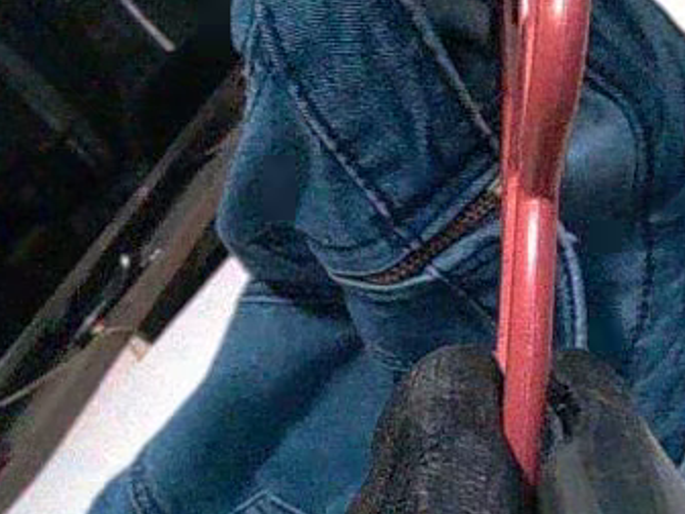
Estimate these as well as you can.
camera-to-point (522, 431) distance	7 cm
depth of point (433, 184)	17 cm
viewer distance to point (473, 451)	7 cm
